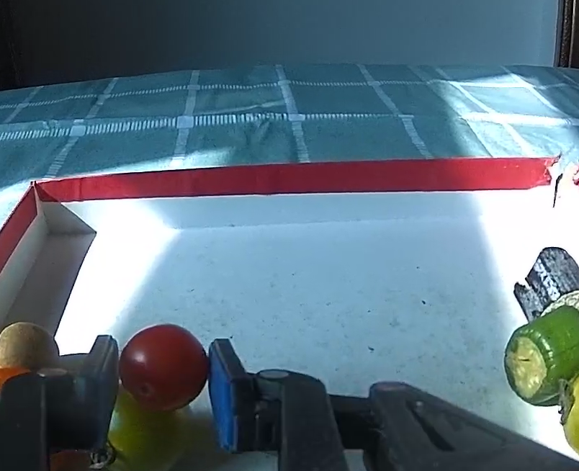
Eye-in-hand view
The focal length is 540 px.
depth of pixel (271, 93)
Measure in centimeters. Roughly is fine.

Depth: 49 cm.

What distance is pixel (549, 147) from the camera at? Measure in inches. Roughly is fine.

Somewhere near 16 in.

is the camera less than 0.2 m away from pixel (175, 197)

no

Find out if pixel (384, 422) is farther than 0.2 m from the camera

no

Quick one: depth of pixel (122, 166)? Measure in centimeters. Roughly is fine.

The depth is 36 cm.

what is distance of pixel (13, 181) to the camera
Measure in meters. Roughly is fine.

Depth: 0.34 m.

